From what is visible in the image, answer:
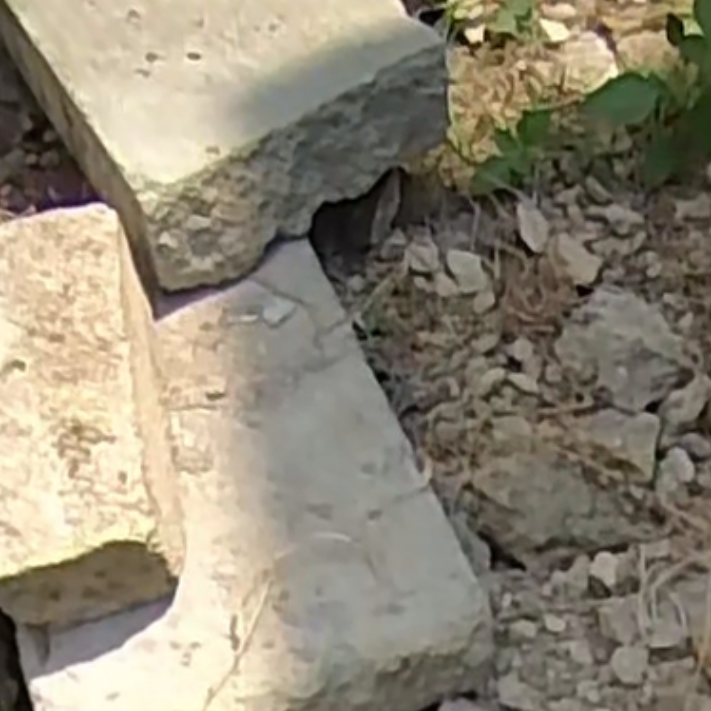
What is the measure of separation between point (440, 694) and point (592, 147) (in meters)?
0.39

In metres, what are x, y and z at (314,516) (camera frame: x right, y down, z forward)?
(-0.019, 0.075, 0.641)

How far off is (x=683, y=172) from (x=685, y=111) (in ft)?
0.14

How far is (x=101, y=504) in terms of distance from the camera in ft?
1.87

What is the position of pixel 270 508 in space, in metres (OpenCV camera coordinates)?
(-0.039, 0.071, 0.648)

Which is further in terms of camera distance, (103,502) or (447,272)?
(447,272)

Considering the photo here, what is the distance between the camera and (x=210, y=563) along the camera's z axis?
634mm

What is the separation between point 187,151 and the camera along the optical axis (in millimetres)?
690

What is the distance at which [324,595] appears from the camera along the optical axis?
617 millimetres

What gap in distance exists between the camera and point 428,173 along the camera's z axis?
2.792 feet

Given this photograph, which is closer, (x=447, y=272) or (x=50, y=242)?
(x=50, y=242)

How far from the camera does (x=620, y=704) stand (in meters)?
0.65

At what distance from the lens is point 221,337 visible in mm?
713

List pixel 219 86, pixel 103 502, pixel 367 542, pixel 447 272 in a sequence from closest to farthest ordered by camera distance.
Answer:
pixel 103 502 → pixel 367 542 → pixel 219 86 → pixel 447 272

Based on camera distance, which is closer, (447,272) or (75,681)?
(75,681)

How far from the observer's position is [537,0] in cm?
95.4

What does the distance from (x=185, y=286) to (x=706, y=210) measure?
33.3 centimetres

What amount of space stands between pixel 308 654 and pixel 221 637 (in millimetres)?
40

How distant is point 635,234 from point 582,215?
37 millimetres

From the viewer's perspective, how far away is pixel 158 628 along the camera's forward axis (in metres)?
0.62

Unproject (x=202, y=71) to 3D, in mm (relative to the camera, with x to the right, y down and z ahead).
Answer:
(-86, -159, 746)

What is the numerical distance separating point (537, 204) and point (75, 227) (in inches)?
11.74

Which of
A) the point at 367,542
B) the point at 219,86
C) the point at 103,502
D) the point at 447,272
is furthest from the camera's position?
the point at 447,272
